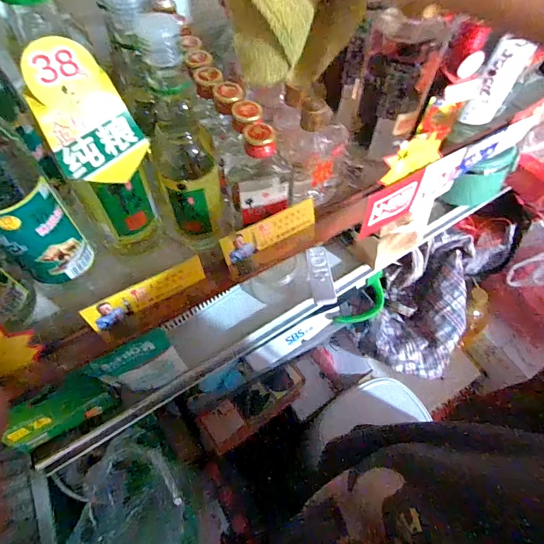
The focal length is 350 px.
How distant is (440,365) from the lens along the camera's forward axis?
83.5cm

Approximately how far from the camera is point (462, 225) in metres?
0.918

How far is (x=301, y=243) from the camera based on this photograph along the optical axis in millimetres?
407

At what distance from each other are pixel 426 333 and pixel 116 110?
2.746ft

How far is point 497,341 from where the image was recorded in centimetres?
107.7

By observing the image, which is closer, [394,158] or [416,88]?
[416,88]

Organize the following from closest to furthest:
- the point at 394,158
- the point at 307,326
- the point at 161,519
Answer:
1. the point at 394,158
2. the point at 161,519
3. the point at 307,326

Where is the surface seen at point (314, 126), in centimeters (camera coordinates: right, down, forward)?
(4.1, -14.2, 33.6)

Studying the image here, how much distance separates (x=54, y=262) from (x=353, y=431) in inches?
20.63

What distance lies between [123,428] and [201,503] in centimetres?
27.1

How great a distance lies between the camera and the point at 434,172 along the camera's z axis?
1.536ft

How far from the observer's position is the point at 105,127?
24.5cm

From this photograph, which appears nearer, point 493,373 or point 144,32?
point 144,32

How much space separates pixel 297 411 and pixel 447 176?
66.8cm

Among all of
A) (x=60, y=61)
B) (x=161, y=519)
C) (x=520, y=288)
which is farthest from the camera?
(x=520, y=288)

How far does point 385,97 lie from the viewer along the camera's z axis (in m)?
0.359

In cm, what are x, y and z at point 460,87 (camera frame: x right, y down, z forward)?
(21.7, -21.2, 39.7)

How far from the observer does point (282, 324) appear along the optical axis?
616mm

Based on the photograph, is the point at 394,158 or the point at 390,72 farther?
the point at 394,158

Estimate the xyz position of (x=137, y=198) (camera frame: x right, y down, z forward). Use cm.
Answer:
(-12.3, -6.7, 31.5)

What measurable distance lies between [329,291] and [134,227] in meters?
0.355

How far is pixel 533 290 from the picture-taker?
981mm

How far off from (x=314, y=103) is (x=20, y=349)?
14.13 inches
